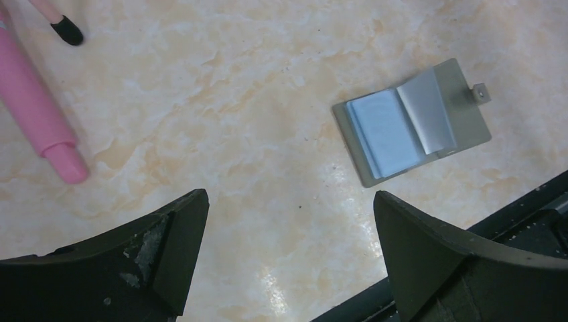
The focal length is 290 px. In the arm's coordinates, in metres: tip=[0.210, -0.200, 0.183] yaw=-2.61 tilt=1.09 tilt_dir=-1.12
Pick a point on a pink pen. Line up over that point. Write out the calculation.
Pink pen: pixel (28, 100)
Where the gripper would land: (265, 212)
Error right in the image ≈ -0.226 m
Error up in the image ≈ 0.098 m
Image right, in the arm's axes = (cos(yaw), sin(yaw)) = (cos(-2.61), sin(-2.61)) = (-0.862, -0.507)
Image up, in the arm's axes = (-sin(yaw), cos(yaw)) = (0.507, -0.862)
Move = error right × image right + error up × image up = -0.226 × (-0.862, -0.507) + 0.098 × (0.507, -0.862) = (0.244, 0.030) m
Target = tip + move = (0.210, -0.200) + (0.244, 0.030) = (0.454, -0.170) m
Length of the move = √(0.244² + 0.030²) = 0.246 m
Lined up already (within 0.02 m)? 0.246 ≥ 0.02, so no
